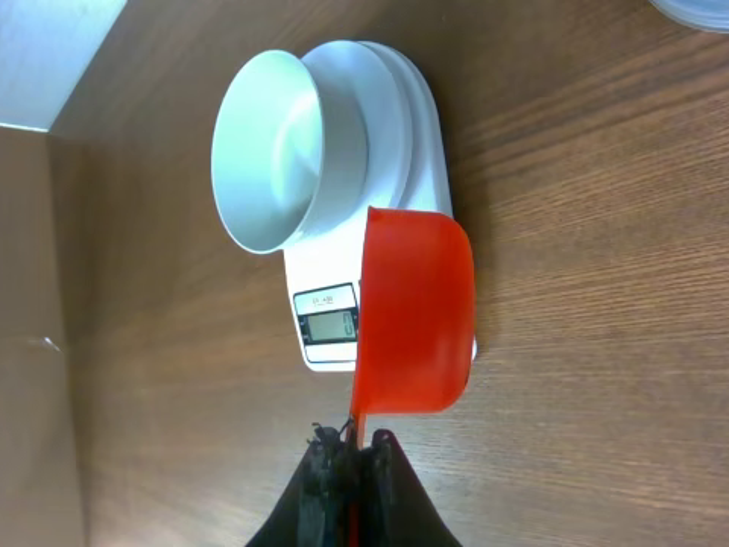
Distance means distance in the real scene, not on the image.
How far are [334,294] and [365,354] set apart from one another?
25.8 centimetres

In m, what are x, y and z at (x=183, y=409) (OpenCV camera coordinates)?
(-0.214, 0.160, 0.580)

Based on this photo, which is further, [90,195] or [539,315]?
[90,195]

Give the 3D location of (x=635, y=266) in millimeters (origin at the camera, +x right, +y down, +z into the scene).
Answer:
(128, -3, 233)

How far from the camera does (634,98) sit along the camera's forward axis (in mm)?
231

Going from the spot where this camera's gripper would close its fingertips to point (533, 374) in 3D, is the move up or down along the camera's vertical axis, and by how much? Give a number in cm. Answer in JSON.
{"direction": "down", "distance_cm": 2.1}

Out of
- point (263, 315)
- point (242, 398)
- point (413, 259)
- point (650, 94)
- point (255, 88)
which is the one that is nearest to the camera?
point (413, 259)

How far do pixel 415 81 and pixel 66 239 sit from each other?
834mm

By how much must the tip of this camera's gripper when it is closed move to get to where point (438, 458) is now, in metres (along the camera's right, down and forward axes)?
(0.048, 0.085, 0.224)

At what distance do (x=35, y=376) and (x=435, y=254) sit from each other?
1011 millimetres

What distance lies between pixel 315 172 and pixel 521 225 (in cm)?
14.0

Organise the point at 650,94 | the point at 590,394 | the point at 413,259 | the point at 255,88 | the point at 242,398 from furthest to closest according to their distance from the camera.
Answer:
the point at 242,398 → the point at 255,88 → the point at 590,394 → the point at 650,94 → the point at 413,259

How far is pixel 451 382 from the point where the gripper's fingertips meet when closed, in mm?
23

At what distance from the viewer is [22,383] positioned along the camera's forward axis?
0.87m

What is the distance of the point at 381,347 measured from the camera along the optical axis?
9.5 centimetres

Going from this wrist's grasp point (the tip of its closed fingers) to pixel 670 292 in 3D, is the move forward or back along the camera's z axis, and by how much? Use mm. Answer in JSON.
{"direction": "forward", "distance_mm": 128}

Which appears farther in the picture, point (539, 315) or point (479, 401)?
point (479, 401)

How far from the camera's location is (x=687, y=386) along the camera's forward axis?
0.22 m

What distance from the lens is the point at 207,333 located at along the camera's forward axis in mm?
531

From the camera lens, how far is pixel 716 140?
0.21 m

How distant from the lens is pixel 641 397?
233 millimetres

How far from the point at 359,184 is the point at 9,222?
2.928ft

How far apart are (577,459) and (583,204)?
0.432 feet

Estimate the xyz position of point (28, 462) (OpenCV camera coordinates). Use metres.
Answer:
(-0.592, 0.333, 0.858)

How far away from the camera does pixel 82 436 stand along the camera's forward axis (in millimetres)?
870

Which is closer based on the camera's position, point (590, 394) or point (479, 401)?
point (590, 394)

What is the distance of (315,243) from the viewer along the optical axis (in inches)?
13.90
